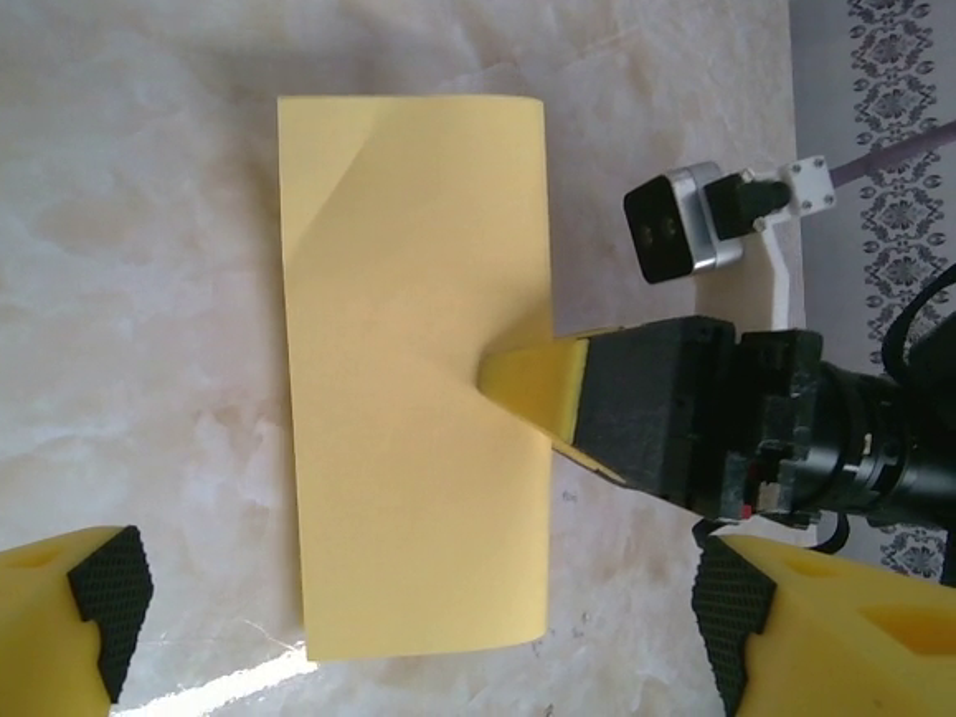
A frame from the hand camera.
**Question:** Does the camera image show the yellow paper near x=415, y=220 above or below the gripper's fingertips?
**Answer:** above

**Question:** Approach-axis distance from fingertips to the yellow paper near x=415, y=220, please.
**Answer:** 15.9 centimeters

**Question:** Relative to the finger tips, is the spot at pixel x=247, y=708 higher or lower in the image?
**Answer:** lower

